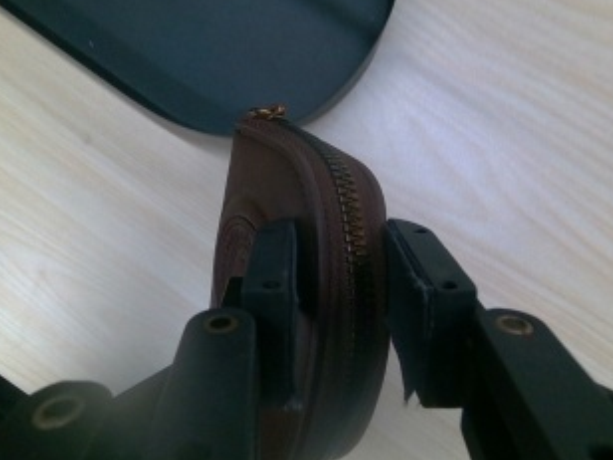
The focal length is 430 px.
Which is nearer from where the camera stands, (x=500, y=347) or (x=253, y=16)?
(x=500, y=347)

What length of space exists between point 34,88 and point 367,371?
23.7 centimetres

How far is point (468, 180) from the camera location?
229 millimetres

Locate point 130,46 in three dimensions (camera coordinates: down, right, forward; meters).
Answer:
(-0.098, -0.094, 0.229)

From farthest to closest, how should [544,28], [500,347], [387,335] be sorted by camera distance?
[544,28] → [387,335] → [500,347]

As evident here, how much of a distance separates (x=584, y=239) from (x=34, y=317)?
31.2cm

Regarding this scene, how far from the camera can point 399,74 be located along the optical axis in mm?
224

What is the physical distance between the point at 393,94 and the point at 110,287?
19.0 centimetres

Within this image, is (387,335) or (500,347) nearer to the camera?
(500,347)

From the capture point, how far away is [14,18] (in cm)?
23.2

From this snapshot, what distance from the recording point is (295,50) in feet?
0.732

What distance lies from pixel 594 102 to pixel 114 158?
255 mm

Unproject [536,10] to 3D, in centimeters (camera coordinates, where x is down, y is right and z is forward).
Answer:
(-11.0, 11.5, 21.6)

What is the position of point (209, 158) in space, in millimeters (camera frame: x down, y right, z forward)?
(-39, -53, 235)

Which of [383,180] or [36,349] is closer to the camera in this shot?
[383,180]

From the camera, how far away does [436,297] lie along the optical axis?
0.245 ft

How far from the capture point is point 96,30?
0.229m

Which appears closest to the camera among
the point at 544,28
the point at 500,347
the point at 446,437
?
the point at 500,347

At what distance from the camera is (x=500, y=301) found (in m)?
0.237

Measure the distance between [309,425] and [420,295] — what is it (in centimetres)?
5.9

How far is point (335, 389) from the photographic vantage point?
0.368ft

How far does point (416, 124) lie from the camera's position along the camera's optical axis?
0.227 meters

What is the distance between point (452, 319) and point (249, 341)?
3.5 centimetres
